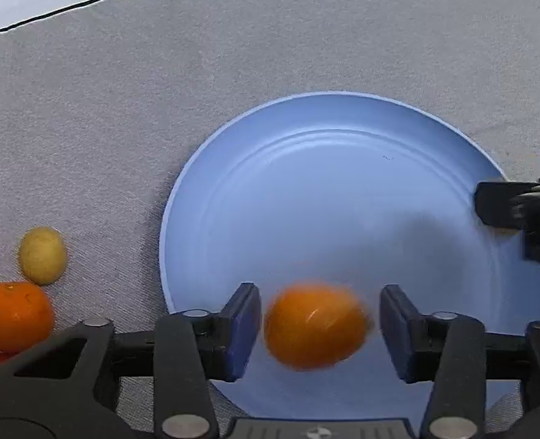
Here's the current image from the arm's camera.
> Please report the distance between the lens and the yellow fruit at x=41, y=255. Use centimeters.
about 20.7 centimeters
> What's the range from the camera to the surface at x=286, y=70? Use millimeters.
about 304 millimeters
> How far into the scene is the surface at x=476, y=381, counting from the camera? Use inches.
about 2.8 inches
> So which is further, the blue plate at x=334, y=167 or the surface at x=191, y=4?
the surface at x=191, y=4
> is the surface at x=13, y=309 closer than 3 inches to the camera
no
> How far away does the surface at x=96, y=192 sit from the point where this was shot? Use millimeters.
about 247 millimeters
